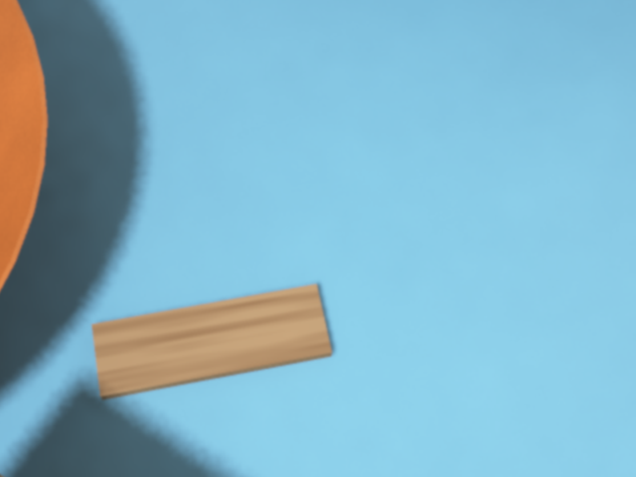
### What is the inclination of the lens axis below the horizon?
about 64°

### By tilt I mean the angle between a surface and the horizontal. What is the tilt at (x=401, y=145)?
about 0°

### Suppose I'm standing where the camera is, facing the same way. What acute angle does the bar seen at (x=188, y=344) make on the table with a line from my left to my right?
about 12°

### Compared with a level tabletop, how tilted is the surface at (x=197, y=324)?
about 0°

